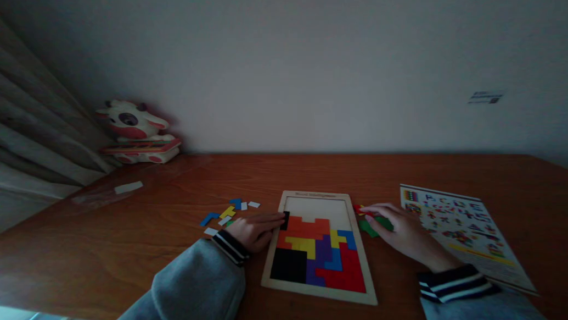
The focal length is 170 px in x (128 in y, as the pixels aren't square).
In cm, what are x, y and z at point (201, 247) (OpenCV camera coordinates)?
(-13.9, 19.4, 28.0)

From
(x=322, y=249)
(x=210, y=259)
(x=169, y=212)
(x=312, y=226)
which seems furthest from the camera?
(x=169, y=212)

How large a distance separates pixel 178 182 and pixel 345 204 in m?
0.521

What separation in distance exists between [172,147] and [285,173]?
47.7 cm

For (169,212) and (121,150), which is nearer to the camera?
(169,212)

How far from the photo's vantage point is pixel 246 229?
1.023 feet

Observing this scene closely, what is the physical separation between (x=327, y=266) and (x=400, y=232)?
0.149 meters

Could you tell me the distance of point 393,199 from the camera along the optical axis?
44.5 cm

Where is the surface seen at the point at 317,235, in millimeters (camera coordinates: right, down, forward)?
(69, 205, 354)

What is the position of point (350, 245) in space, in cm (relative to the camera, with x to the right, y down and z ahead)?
(12.8, 21.6, 33.3)

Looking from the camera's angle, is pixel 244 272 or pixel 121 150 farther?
pixel 121 150

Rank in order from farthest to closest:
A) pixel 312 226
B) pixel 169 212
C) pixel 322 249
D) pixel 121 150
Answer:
pixel 121 150 > pixel 169 212 > pixel 312 226 > pixel 322 249

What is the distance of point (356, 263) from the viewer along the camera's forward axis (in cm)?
30.3

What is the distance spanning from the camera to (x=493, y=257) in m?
0.316

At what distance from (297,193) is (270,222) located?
0.473ft

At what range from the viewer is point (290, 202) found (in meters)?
0.445

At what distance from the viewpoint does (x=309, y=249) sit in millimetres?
328

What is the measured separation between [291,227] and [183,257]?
208 millimetres

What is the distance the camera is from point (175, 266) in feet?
0.860

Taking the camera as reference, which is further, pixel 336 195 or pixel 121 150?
pixel 121 150

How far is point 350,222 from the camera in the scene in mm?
380

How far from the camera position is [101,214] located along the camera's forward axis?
44.7 centimetres

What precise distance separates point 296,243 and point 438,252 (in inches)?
8.90
